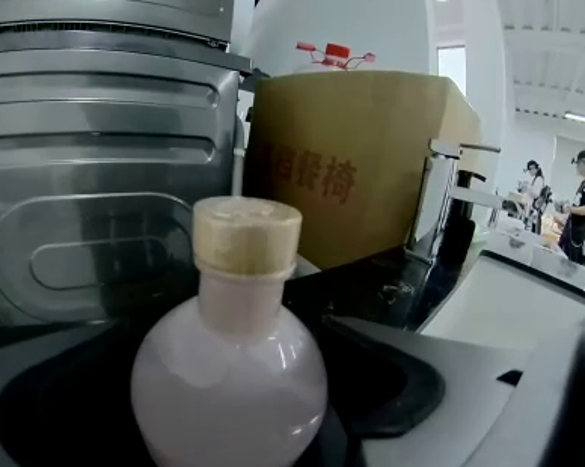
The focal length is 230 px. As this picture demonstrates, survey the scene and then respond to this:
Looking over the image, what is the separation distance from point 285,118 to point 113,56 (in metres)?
0.43

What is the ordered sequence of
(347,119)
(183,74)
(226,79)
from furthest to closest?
(347,119) → (226,79) → (183,74)

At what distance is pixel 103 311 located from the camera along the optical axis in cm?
32.4

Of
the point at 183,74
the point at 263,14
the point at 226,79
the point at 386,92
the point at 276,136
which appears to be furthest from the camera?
the point at 263,14

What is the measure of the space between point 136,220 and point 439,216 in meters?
0.47

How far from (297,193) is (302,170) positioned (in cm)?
5.8

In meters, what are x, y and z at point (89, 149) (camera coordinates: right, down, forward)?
(-0.291, -0.121, 0.232)

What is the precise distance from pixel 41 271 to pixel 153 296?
0.694 ft

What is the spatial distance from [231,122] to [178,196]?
0.17m

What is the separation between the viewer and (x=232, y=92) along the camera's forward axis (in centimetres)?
35.1

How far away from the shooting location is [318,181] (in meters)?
0.52

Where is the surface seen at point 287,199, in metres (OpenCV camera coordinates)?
(-0.012, -0.089, 0.602)

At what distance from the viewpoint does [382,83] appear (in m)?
0.38

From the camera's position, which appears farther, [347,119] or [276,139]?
[276,139]

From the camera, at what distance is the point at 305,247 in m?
0.58

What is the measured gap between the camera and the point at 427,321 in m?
0.20

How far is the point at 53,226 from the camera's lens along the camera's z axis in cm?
22.8

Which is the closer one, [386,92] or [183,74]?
[183,74]

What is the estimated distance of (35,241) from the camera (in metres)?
0.21

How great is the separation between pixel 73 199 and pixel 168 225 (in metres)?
0.17

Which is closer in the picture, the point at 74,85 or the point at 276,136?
the point at 74,85

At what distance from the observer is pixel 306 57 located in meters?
0.53

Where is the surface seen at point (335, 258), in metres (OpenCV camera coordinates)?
(0.095, 0.055, 0.519)
